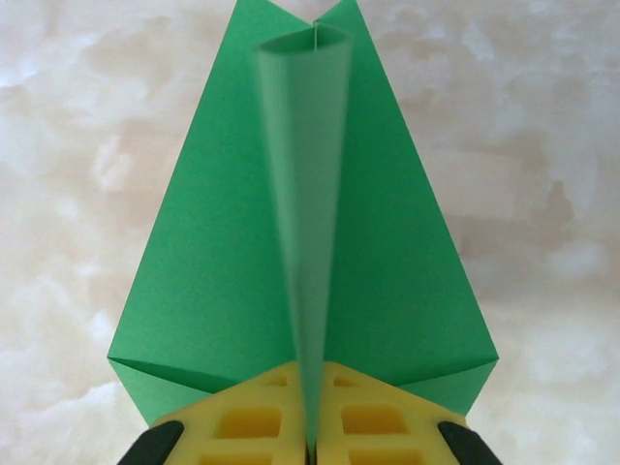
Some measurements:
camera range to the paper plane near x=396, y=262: 0.09 metres.
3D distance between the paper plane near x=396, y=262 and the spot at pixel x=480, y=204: 0.05 metres.
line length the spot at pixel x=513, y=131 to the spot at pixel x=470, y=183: 0.02 metres.
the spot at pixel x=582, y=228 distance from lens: 0.13 metres.
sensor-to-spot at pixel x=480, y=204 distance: 0.13 metres.
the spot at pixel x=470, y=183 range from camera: 0.13 metres.
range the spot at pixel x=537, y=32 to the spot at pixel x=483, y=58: 0.02 metres.
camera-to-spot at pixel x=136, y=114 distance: 0.14 metres.
